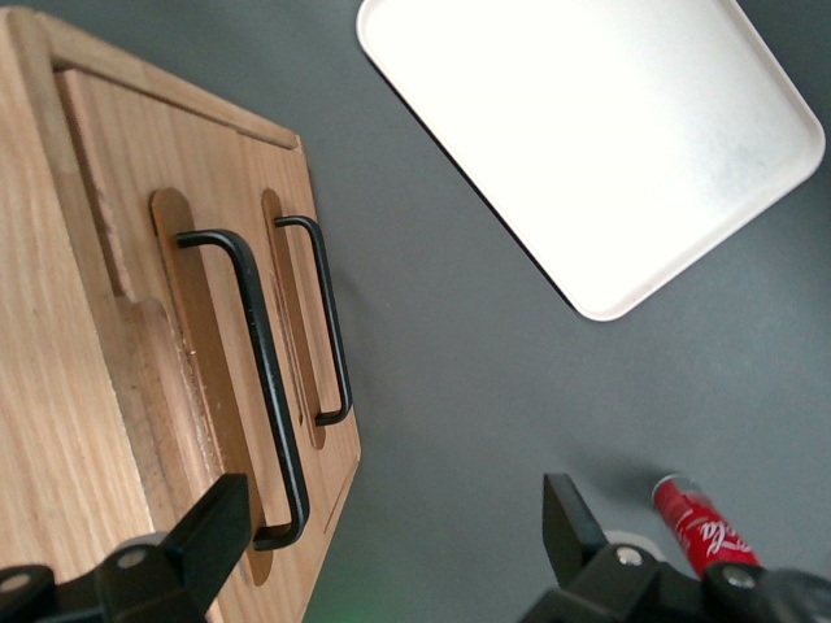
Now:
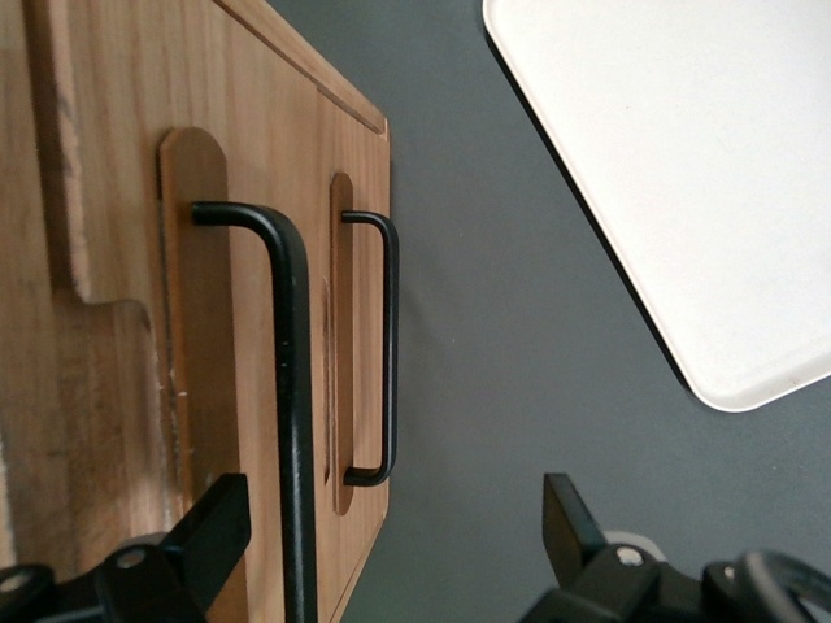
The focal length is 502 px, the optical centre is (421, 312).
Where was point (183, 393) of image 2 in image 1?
[193, 352]
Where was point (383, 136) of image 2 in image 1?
[298, 150]
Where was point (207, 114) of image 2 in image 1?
[170, 176]
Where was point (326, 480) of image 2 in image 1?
[301, 422]
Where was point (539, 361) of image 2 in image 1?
[457, 309]
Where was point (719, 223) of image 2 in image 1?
[572, 176]
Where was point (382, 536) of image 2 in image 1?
[361, 476]
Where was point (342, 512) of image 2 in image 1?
[319, 447]
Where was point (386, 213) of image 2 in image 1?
[311, 212]
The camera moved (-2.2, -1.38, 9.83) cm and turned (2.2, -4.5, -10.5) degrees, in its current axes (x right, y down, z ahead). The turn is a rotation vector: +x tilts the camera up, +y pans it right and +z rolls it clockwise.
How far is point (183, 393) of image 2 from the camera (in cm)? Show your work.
In image 1: (193, 352)
Lens distortion: small
Corrected for the turn = (193, 352) rotated by (-2.2, 4.5, 10.5) degrees = (233, 332)
Disparity in y = 332 − 393 = -61 px
Pixels from centre = 332 − 312 = 20 px
Depth = (focal length × move down − pixels from centre × move ahead) ÷ disparity = (502 × (-1.38) − 20 × 9.83) ÷ (-61) = (-692.76 − 196.6) ÷ (-61) = -889.36 ÷ (-61) = 14.6 cm
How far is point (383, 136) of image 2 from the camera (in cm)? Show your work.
In image 1: (298, 150)
Lens distortion: small
Corrected for the turn = (298, 150) rotated by (-2.2, 4.5, 10.5) degrees = (369, 157)
Disparity in y = 157 − 136 = 21 px
Pixels from centre = 157 − 312 = -155 px
Depth = (focal length × move down − pixels from centre × move ahead) ÷ disparity = (502 × (-1.38) − (-155) × 9.83) ÷ 21 = (-692.76 − (-1523.65)) ÷ 21 = 830.89 ÷ 21 = 39.6 cm
